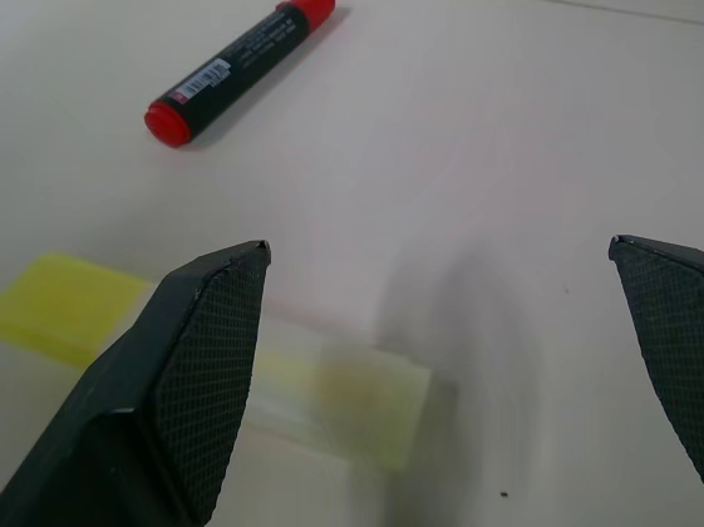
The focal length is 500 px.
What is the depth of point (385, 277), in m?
0.152
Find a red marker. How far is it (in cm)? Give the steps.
Pixel: (191, 106)
Edges: (228, 45), (257, 81)
Size in the image = sqrt((257 - 228)**2 + (81 - 45)**2) = 46 px
Real size ~ 1.8 cm
Depth = focal length * real size / size in the image = 500 * 1.8 / 46 = 19.6 cm
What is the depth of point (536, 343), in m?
0.139
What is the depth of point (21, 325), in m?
0.129
